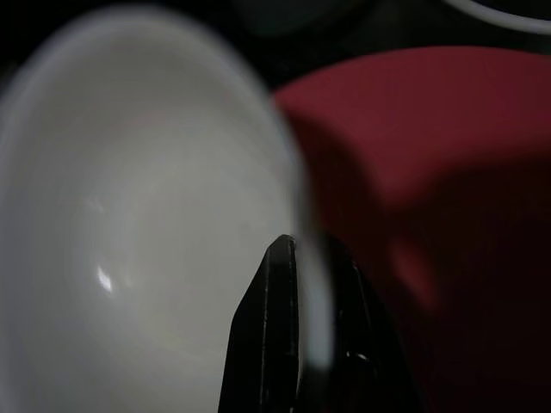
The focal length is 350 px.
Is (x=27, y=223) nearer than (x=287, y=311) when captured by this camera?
No

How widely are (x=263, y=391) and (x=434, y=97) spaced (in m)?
0.113

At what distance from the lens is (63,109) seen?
131 mm

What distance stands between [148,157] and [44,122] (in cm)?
3.9

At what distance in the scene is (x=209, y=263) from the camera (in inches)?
5.38

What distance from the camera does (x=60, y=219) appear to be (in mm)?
147

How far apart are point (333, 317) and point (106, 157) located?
11.6 centimetres

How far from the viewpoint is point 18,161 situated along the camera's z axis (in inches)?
5.37

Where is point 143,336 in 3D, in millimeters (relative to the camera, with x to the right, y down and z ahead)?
(-55, 56, 145)

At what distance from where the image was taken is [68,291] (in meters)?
0.149

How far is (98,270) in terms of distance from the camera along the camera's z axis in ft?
0.503

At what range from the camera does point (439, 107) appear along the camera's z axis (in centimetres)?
12.7

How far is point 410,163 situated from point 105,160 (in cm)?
12.1

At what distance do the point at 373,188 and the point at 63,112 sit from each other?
0.119m

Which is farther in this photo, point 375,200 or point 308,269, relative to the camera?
point 375,200

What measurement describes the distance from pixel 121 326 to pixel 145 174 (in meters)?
0.065

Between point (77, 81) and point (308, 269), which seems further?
point (77, 81)

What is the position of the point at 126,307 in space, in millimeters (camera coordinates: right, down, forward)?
(-64, 45, 151)

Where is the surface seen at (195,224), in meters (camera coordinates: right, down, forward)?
(-0.032, 0.009, 0.138)

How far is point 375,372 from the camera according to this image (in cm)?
6.5

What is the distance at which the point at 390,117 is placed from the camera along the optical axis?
13.4 centimetres
